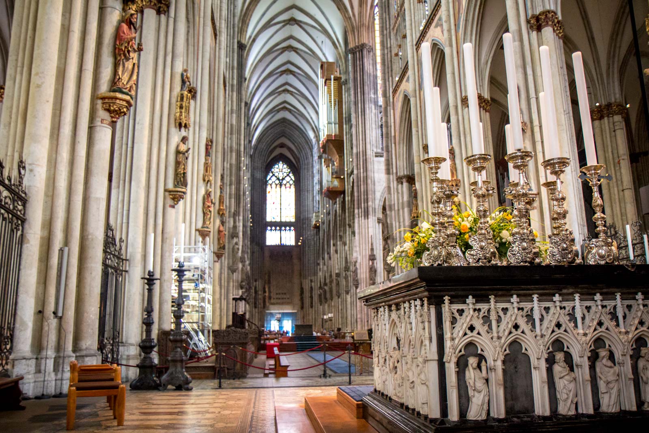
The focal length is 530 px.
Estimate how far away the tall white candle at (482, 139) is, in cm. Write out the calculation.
Endpoints: (482, 122), (481, 153)
Physical size ≈ 20.2 cm
Size in the image = √((482 − 481)² + (153 − 122)²) = 31 px
Distance = focal length × physical size / size in the image = 530 × 20.2 / 31 = 345.4 cm
